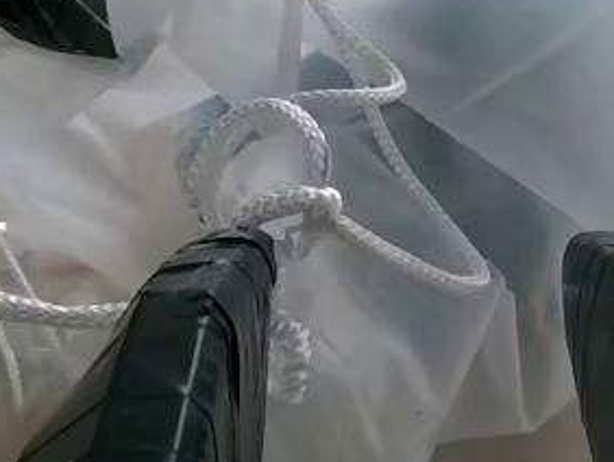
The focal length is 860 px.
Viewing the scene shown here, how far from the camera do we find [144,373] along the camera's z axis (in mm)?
67

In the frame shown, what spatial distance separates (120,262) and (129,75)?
0.071 metres

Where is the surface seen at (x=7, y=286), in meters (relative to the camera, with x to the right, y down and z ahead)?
(-0.083, 0.015, 0.241)

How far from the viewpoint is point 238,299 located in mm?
80

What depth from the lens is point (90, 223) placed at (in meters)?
0.232

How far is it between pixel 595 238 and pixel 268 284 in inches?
1.45

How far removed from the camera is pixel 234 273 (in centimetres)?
8.4

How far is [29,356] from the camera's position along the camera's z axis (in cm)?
23.0

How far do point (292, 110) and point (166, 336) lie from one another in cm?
8.6

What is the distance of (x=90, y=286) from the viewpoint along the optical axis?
0.235 meters

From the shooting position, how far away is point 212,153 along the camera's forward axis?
0.549 ft

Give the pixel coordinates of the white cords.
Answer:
(292, 125)

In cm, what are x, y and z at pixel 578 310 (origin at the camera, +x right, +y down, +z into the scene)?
(3.0, 0.9, 9.5)

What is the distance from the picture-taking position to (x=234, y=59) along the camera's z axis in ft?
0.526
